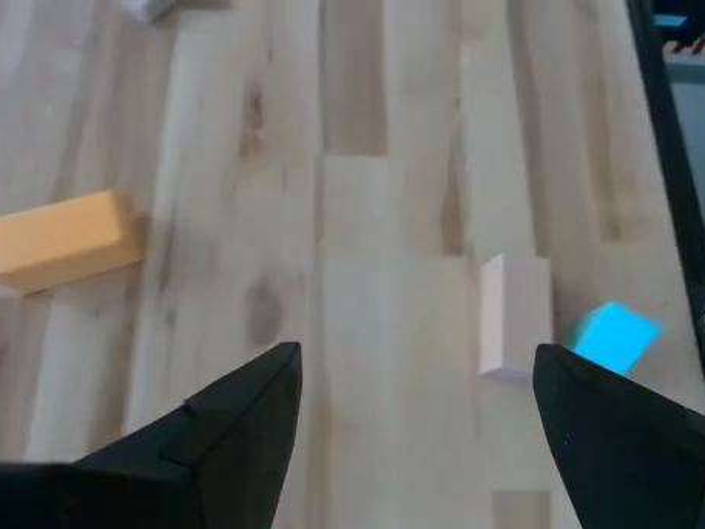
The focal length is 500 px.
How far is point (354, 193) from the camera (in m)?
0.293
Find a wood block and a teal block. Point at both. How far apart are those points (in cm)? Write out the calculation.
Wood block: pixel (60, 241), depth ≈ 23.5 cm
Teal block: pixel (616, 336), depth ≈ 25.3 cm
Offset across the image ≈ 27.6 cm
Depth offset = 25.3 - 23.5 = 1.8 cm
Distance = √(offset across the image² + depth offset²) = √(27.6² + 1.8²) = 27.7 cm
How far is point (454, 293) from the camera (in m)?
0.282
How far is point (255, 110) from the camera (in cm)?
30.2
